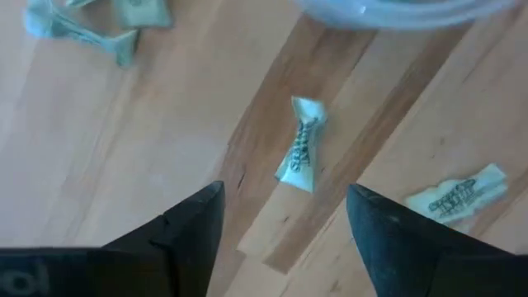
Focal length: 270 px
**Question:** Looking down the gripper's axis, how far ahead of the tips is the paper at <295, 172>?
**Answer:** 6 centimetres more.

